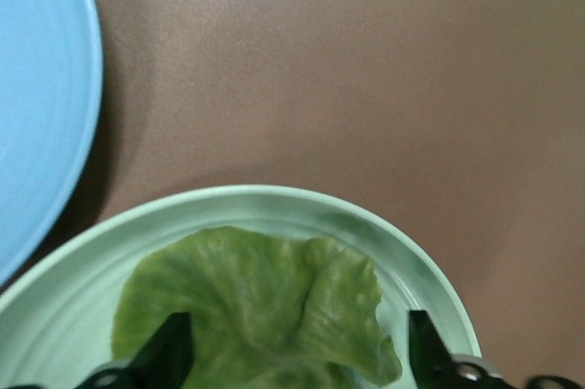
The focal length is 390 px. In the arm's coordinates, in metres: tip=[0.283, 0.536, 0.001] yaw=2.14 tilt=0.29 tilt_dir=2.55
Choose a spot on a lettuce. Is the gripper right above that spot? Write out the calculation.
Lettuce: at (259, 321)
Spot straight below the gripper: (300, 317)
Gap right in the image: about -0.019 m
Gap up in the image: about 0.009 m
Image right, in the arm's axes = (cos(yaw), sin(yaw)) = (cos(2.14), sin(2.14)) = (-0.539, 0.842)
Image up, in the arm's axes = (-sin(yaw), cos(yaw)) = (-0.842, -0.539)
Move = gap right * image right + gap up * image up = -0.019 * (-0.539, 0.842) + 0.009 * (-0.842, -0.539) = (0.003, -0.021) m
Target = tip + move = (0.283, 0.536) + (0.003, -0.021) = (0.286, 0.515) m
Length of the move = sqrt(0.003^2 + (-0.021)^2) = 0.021 m
Lined up (within 0.02 m)? 0.021 >= 0.02, so no
